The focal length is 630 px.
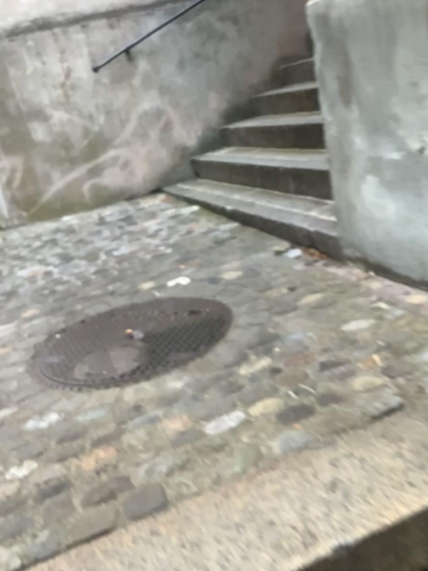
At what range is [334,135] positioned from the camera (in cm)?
225

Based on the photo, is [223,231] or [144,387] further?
[223,231]

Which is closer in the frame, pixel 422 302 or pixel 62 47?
pixel 422 302

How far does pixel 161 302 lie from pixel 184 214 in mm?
1455

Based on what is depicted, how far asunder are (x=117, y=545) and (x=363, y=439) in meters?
0.57

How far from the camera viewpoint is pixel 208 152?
15.1 ft

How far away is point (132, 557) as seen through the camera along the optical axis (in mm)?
1191

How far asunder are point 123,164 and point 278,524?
12.9 ft

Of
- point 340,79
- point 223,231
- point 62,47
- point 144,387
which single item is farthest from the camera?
point 62,47

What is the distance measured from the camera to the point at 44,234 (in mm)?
4163

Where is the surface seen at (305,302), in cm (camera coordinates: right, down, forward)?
(32, 6, 218)

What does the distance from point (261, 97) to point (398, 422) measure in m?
3.77

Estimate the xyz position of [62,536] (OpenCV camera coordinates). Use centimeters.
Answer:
(-31, 51, 128)

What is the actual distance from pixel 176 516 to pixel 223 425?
1.07 feet

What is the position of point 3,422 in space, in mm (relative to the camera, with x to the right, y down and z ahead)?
(-601, 390, 1800)

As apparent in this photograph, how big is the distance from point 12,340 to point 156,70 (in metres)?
3.01

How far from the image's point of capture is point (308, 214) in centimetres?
294

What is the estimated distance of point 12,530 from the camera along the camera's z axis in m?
1.32

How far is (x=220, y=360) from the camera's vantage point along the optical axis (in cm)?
190

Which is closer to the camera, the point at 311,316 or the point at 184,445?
the point at 184,445

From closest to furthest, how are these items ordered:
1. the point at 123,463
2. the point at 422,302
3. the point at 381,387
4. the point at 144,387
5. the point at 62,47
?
the point at 123,463
the point at 381,387
the point at 144,387
the point at 422,302
the point at 62,47

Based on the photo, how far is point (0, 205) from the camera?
4.56 m

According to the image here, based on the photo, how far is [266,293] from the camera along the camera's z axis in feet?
7.70
